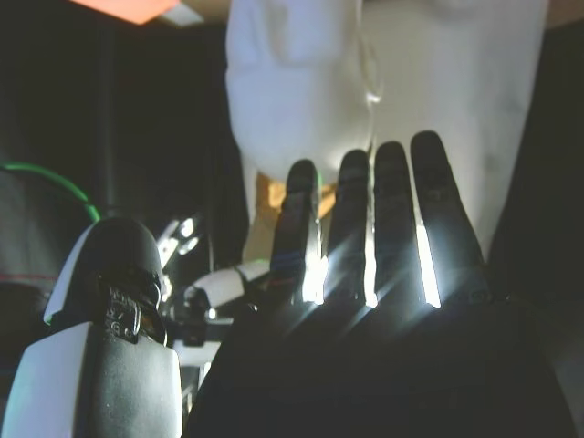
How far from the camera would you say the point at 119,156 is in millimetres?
780 mm from the camera.
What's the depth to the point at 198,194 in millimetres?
Close to 905 mm.
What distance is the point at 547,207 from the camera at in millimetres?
Estimated at 490 mm.
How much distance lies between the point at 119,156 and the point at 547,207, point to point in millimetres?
I'd say 1004 mm.
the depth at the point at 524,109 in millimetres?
The point at 524,109 sits about 467 mm away.
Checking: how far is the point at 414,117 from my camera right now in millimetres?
Depth: 541 mm.
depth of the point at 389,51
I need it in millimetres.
507 mm or so.
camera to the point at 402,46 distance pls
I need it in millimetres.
The depth is 495 mm.
